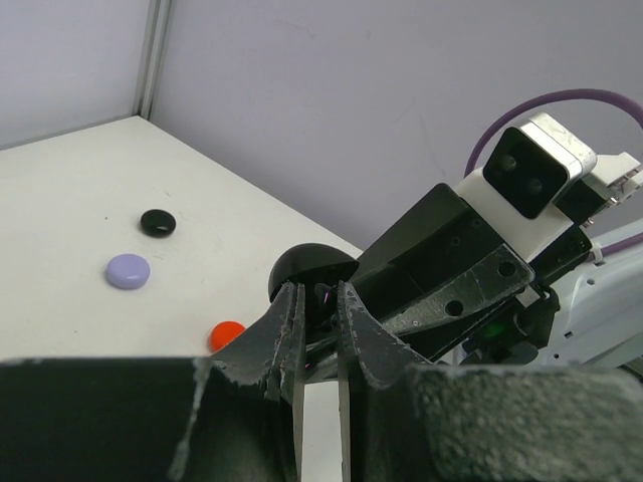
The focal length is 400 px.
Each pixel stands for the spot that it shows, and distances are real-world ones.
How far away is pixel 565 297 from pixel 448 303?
194 mm

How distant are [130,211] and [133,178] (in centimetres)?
8.6

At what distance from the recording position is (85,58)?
637 millimetres

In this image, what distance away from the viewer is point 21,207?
1.648ft

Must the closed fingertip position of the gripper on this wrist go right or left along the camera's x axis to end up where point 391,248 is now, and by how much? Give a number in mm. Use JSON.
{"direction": "right", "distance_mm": 36}

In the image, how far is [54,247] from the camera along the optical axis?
0.479 meters

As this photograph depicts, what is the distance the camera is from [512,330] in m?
0.307

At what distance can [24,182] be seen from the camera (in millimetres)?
535

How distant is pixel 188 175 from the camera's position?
0.707 m

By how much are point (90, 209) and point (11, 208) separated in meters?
0.088

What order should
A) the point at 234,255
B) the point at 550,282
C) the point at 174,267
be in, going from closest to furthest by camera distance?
the point at 550,282
the point at 174,267
the point at 234,255

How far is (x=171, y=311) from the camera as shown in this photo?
482mm

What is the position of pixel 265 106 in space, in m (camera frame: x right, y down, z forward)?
(-0.106, -0.260, 0.740)

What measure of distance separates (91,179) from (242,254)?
256 mm

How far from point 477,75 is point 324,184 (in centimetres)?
32.3

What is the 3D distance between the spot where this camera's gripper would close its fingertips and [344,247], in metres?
0.601

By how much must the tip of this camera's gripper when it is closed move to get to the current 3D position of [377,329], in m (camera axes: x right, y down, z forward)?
(0.014, 0.003, -0.052)

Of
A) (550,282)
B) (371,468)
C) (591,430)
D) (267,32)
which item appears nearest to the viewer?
(591,430)

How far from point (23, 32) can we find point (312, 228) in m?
0.514

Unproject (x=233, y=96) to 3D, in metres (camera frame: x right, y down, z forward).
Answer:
(-0.169, -0.283, 0.751)

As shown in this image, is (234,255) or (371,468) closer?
(371,468)

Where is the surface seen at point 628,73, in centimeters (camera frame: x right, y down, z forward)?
(43.2, -24.2, 55.0)

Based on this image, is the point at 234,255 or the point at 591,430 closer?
the point at 591,430

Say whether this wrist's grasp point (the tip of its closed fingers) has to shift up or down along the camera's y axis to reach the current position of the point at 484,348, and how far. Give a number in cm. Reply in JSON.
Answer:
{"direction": "down", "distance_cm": 6.6}

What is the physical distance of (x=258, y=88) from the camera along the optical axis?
729 mm

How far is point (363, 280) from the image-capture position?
196 millimetres

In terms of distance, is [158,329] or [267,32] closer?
[158,329]
